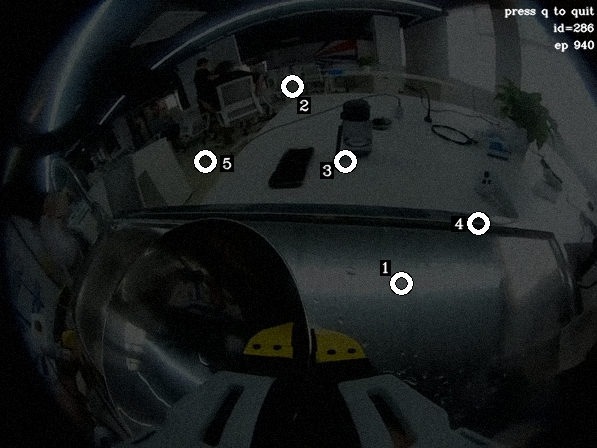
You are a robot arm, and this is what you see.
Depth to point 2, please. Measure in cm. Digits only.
407.3
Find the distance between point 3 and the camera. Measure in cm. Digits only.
42.7
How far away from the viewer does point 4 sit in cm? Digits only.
20.0
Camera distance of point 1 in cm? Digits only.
18.2
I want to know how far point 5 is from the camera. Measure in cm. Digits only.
249.8
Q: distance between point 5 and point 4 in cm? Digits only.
305.2
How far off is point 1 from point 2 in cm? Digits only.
540.9
